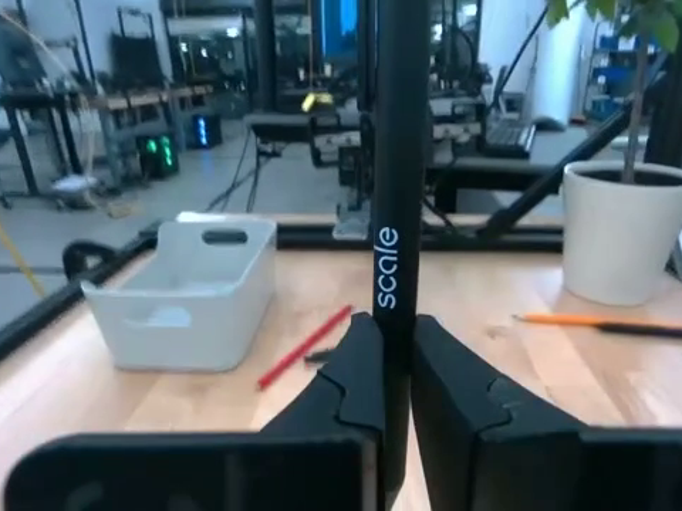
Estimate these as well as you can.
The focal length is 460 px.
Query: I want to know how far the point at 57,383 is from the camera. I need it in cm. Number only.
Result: 40.3
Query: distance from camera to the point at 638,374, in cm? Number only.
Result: 39.0
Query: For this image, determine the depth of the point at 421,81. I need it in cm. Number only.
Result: 8.5
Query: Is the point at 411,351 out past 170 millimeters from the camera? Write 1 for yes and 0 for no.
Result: 0
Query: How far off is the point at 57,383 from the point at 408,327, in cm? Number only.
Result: 41.4
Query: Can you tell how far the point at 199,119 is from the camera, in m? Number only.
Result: 5.222
